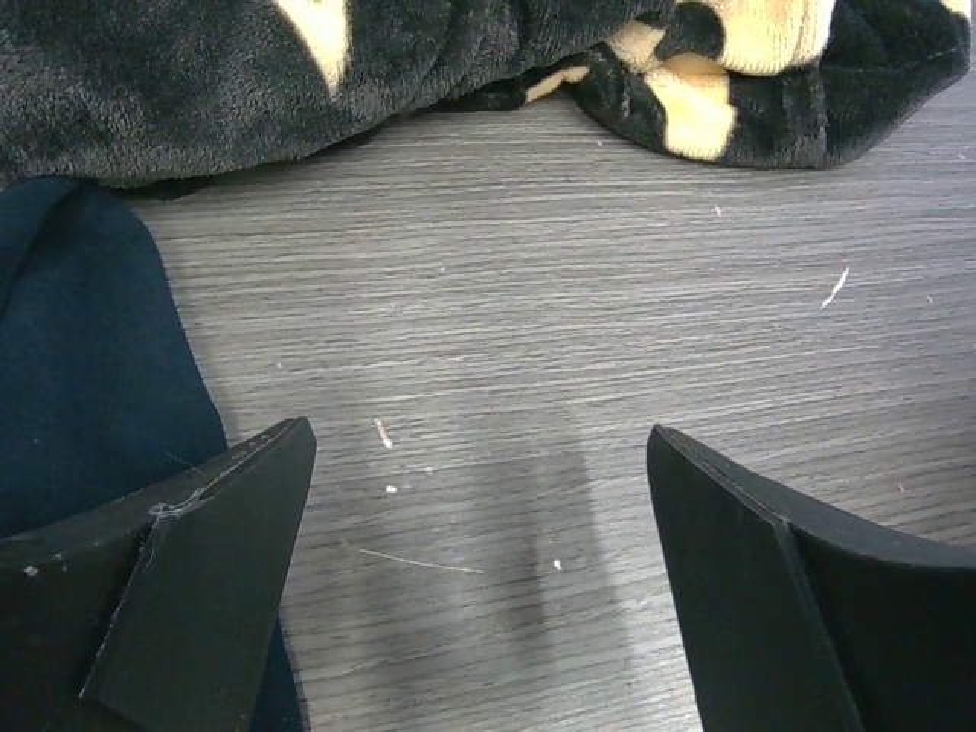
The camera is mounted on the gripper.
> How far does the camera sit from the dark navy cloth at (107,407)?
15.8 centimeters.
> Is the gripper more to the left than the dark navy cloth is? Write 1 for yes and 0 for no.
0
